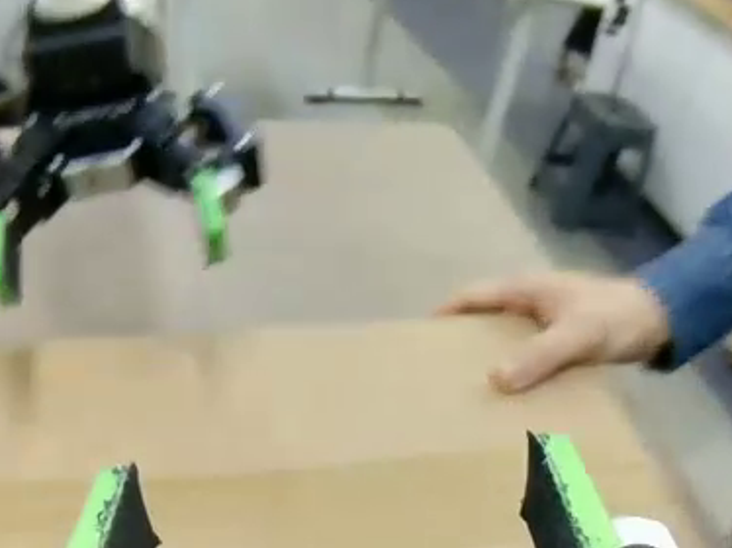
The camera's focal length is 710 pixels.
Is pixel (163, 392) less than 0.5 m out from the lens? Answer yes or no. Yes.
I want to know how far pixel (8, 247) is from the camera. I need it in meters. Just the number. 0.28
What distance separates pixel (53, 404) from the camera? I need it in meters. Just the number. 0.32
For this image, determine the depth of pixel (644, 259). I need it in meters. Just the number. 2.31
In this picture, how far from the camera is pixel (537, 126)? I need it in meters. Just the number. 2.92
